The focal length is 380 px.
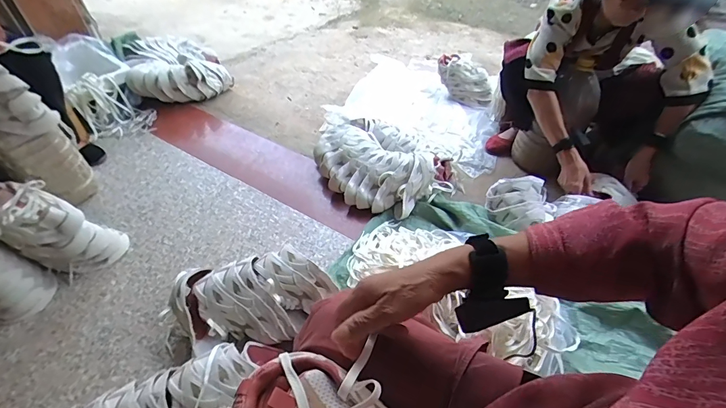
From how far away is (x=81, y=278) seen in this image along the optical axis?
3.274 feet

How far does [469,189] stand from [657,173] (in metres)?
0.546

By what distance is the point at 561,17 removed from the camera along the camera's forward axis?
3.907 feet

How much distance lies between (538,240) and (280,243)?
81.2 cm

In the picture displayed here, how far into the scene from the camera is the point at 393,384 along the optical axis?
0.398 metres

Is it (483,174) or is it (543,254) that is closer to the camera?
(543,254)

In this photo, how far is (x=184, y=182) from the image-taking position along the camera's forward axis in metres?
1.260

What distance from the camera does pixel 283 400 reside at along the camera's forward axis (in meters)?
0.331

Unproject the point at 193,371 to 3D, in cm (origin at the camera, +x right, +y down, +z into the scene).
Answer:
(-31.2, 30.8, 69.2)

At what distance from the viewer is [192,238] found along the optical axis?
42.86 inches

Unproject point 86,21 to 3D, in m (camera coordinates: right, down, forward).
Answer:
(-1.342, -0.886, 1.823)

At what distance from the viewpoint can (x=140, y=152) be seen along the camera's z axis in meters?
1.396

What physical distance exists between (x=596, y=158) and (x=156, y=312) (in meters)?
1.325

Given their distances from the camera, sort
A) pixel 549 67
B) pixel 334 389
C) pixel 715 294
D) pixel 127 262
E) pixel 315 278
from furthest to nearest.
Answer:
1. pixel 549 67
2. pixel 127 262
3. pixel 315 278
4. pixel 334 389
5. pixel 715 294

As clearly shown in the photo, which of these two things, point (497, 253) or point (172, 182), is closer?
point (497, 253)

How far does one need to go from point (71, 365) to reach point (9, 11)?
4.945ft

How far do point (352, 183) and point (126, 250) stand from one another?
668mm

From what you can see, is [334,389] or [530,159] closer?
[334,389]

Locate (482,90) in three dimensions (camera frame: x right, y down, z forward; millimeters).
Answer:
(572, -546, 1804)

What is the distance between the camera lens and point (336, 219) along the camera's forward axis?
115.2 cm

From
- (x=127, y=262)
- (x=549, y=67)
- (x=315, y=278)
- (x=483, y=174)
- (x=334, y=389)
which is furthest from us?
(x=483, y=174)

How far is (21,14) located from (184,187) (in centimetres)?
113.1

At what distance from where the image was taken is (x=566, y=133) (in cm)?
125.2
